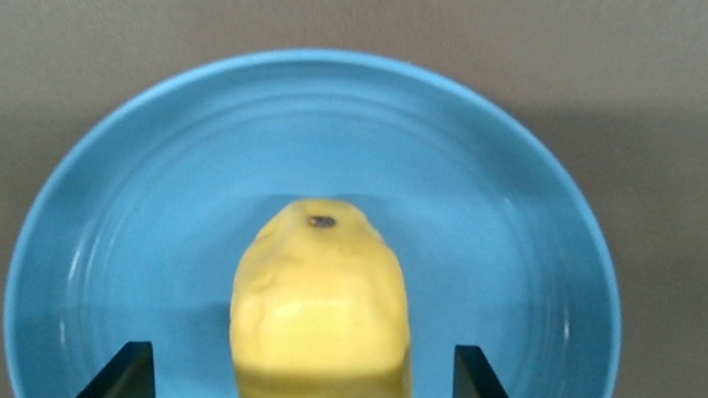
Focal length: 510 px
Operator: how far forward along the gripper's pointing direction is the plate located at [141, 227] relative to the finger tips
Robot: Still 1.4cm.
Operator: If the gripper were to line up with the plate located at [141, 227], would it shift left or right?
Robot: Left, judging by the image.
